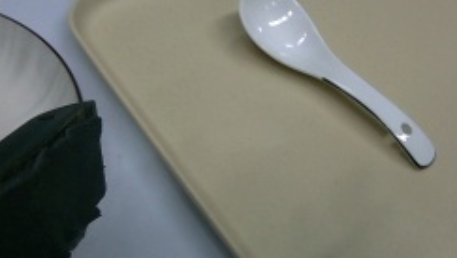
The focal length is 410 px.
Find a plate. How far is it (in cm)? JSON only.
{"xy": [6, 81], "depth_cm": 18.5}
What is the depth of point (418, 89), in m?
0.242
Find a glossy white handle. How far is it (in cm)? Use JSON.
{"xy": [401, 127], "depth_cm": 21.3}
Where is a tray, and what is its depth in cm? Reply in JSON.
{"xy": [377, 245], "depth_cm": 17.6}
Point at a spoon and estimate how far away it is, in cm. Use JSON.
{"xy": [277, 23], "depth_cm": 23.4}
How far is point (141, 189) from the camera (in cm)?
17.8
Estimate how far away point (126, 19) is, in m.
0.239
